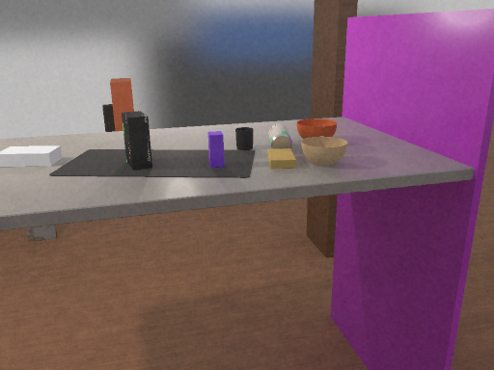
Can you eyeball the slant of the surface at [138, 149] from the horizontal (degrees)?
90
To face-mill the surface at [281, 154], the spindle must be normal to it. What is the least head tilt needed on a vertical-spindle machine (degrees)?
0
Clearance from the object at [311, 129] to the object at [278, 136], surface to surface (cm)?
2.5
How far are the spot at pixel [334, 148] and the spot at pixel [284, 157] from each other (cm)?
11.5
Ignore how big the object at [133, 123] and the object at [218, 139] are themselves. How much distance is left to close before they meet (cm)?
13.0
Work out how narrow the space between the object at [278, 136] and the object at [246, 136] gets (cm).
4.3
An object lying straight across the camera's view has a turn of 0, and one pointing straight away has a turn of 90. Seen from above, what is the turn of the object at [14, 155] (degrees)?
1
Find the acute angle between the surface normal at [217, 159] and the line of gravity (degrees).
90
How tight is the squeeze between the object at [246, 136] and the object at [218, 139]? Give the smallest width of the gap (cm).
12.3
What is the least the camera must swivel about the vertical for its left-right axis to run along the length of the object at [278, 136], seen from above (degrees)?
90
